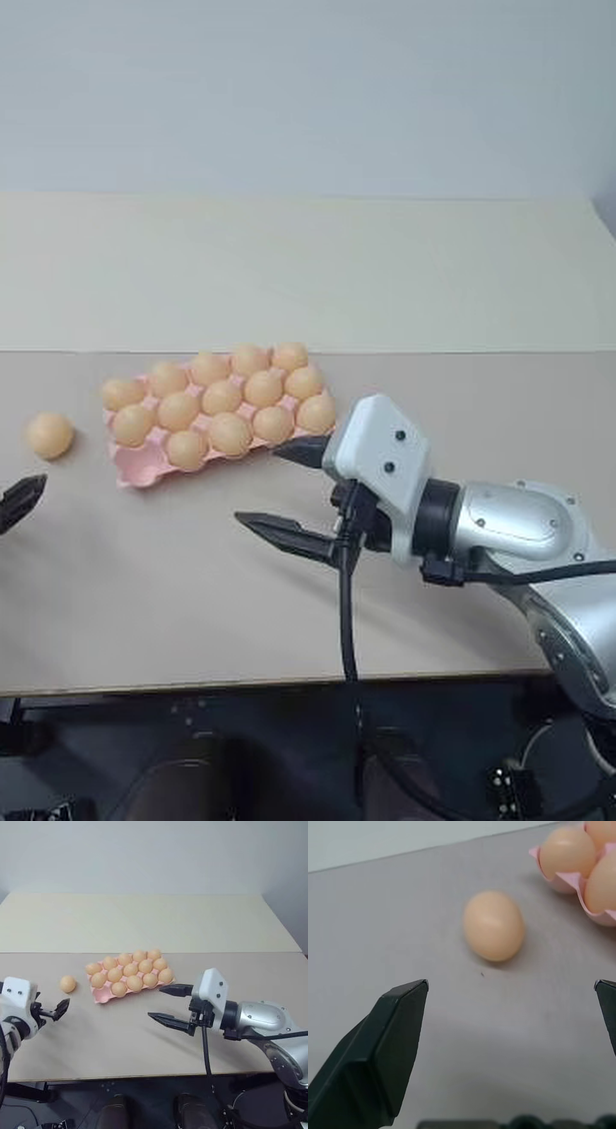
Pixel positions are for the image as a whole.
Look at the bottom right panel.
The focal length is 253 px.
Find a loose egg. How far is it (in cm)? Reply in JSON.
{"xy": [494, 926], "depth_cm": 15.0}
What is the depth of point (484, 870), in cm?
22.7
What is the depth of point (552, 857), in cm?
17.3
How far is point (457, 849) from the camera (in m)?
0.25
